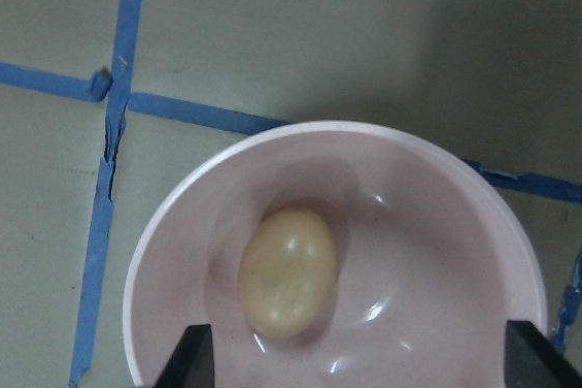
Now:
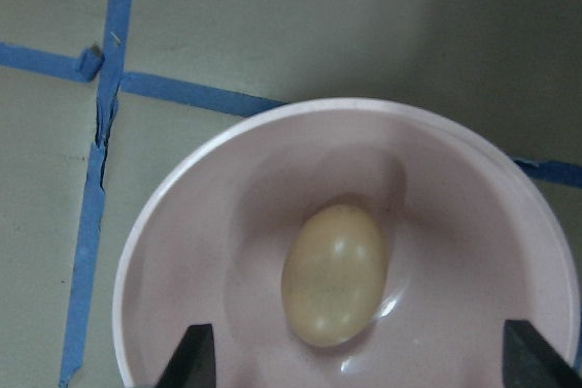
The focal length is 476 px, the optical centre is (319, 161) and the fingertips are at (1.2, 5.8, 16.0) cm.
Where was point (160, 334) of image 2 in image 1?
[164, 335]
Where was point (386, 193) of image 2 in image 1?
[373, 204]
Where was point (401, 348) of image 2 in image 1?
[389, 349]
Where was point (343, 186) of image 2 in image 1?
[333, 197]
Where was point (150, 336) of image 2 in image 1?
[156, 337]
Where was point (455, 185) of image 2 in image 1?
[436, 197]
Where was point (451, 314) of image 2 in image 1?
[436, 317]
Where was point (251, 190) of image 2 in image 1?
[249, 202]
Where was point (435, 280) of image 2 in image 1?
[420, 285]
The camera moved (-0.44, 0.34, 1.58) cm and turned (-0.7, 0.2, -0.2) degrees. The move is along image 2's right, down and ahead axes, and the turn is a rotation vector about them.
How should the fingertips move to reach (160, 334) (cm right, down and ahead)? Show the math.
Match in image 1: (164, 335)
Lens distortion: small
Without the rotation = (164, 335) rotated by (0.7, -0.2, 0.2) degrees = (162, 328)
Shift in y = 328 - 334 = -6 px, too small to triangulate
Depth by eye ≈ 17.0 cm
Right of the camera = (x - centre x) · depth / focal length = (160 - 319) · 17.0 / 476 = -5.7 cm
Down from the camera = (y - centre y) · depth / focal length = (334 - 161) · 17.0 / 476 = 6.2 cm
Offset = (right, down, depth) - fingertips = (-5.7, 6.2, 17.0) - (1.2, 5.8, 16.0) = (-6.9, 0.4, 1.0) cm
Between the fingers? no
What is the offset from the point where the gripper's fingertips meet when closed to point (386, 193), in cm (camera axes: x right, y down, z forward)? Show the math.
Match in image 1: (373, 204)
Lens distortion: small, but the parallax is too slight for a reliable depth
Depth by eye ≈ 20.8 cm
Right of the camera = (x - centre x) · depth / focal length = (386 - 319) · 20.8 / 476 = 2.9 cm
Down from the camera = (y - centre y) · depth / focal length = (193 - 161) · 20.8 / 476 = 1.4 cm
Offset = (right, down, depth) - fingertips = (2.9, 1.4, 20.8) - (1.2, 5.8, 16.0) = (1.7, -4.4, 4.8) cm
Between the fingers? no
